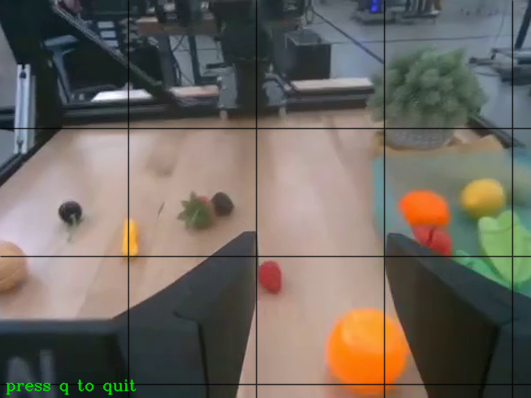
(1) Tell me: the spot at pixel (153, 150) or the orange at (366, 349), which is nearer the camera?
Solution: the orange at (366, 349)
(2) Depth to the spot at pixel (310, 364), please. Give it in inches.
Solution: 10.4in
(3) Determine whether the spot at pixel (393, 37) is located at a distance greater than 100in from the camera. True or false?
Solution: true
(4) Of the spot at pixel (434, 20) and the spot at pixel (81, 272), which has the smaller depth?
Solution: the spot at pixel (81, 272)
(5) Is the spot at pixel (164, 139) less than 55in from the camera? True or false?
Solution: true
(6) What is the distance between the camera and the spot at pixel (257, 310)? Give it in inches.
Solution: 12.1in
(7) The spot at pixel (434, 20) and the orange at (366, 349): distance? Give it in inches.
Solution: 230.9in
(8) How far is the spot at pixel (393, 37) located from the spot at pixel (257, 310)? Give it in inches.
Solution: 186.2in
